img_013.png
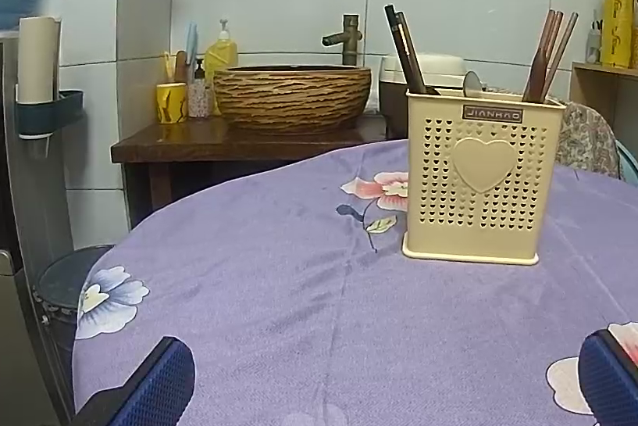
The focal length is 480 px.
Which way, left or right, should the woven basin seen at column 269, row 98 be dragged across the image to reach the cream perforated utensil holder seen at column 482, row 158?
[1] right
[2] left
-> [1] right
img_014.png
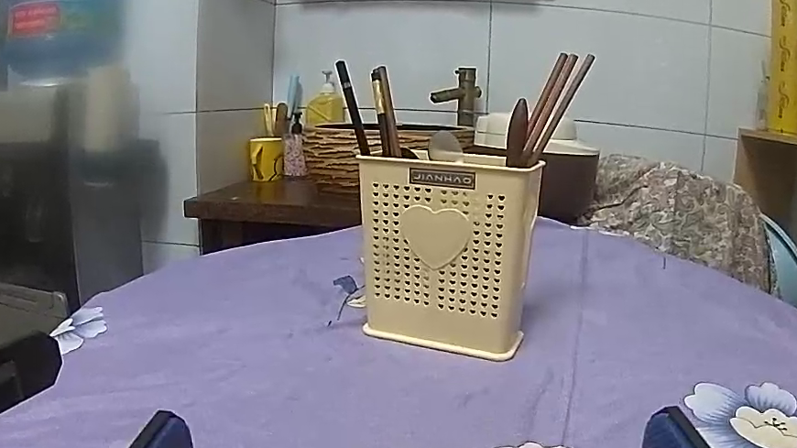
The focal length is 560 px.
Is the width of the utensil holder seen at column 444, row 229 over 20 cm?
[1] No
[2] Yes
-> [1] No
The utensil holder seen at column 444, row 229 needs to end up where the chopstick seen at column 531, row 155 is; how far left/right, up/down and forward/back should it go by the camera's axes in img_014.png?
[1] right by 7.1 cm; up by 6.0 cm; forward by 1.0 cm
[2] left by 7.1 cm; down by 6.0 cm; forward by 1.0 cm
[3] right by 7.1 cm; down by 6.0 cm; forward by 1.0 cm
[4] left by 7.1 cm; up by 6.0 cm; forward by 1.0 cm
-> [1] right by 7.1 cm; up by 6.0 cm; forward by 1.0 cm
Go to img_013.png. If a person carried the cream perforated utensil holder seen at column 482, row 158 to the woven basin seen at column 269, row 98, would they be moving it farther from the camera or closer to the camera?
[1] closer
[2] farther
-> [2] farther
